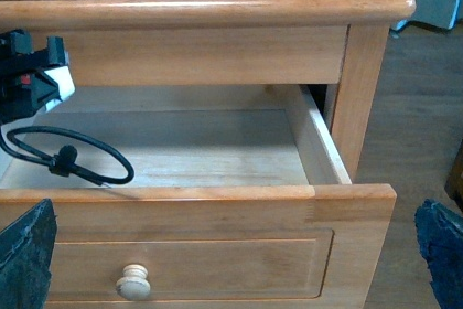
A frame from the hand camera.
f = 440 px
1. Where's the drawer knob at x=131, y=287 relative to the claw, left or right?
left
2. How much further along its pointing direction must the tool tip go to reach the level of the drawer knob at x=131, y=287?
approx. 13.9cm
3. Q: Based on the wrist camera image, which vertical direction must the end effector shift to point directly at the drawer knob at x=131, y=287?
down
